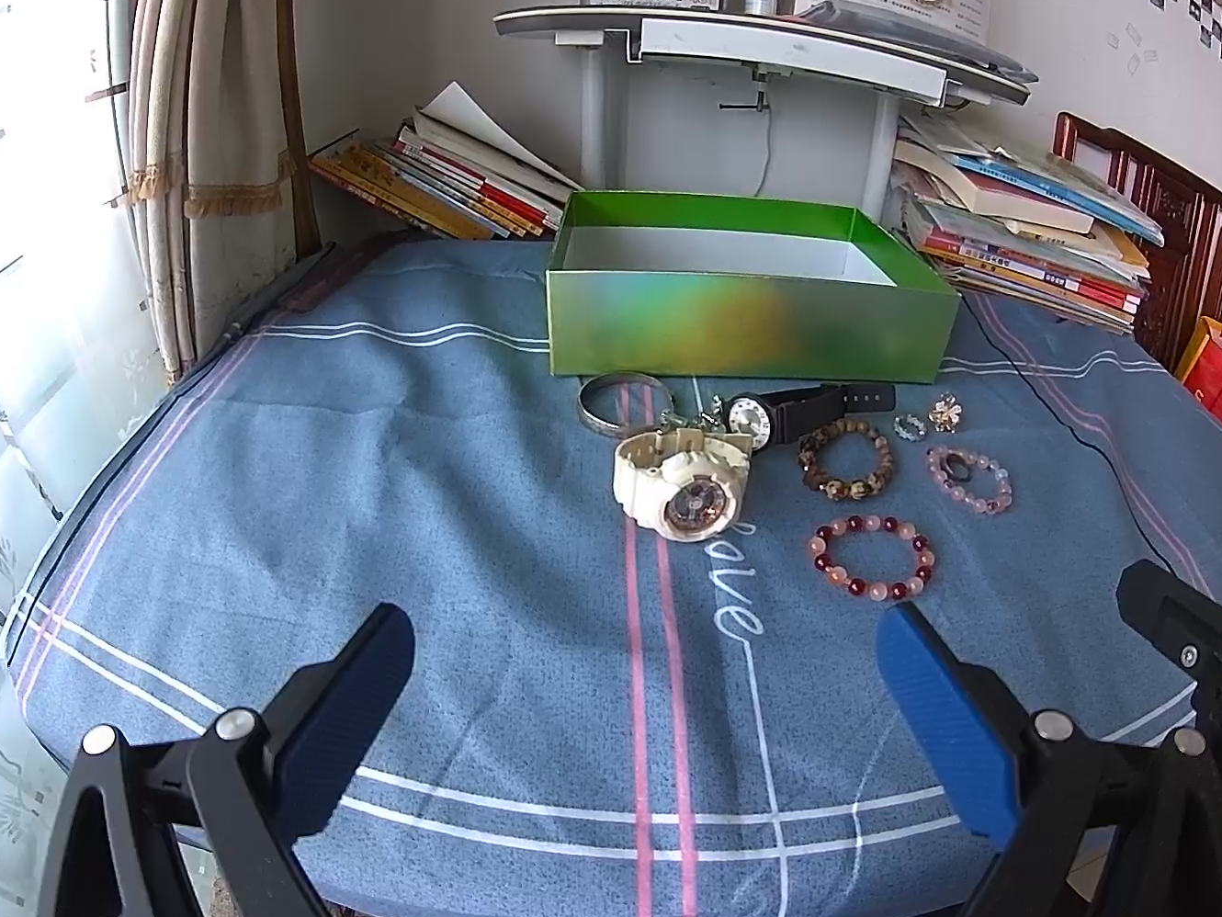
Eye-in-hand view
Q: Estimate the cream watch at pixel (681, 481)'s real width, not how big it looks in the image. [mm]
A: 58 millimeters
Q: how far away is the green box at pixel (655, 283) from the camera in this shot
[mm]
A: 319 millimeters
